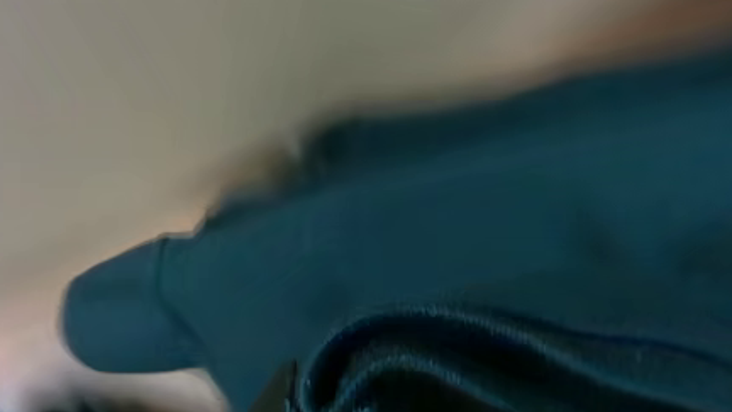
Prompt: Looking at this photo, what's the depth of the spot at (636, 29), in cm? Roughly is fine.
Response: 71 centimeters

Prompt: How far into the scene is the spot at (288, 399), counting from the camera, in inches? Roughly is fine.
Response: 3 inches

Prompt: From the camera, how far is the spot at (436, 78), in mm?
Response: 605 millimeters

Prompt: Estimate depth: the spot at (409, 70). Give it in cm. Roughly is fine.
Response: 57 centimeters

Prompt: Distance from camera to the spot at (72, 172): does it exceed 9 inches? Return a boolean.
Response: true

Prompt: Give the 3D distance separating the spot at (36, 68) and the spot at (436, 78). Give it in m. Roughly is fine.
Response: 0.40 meters

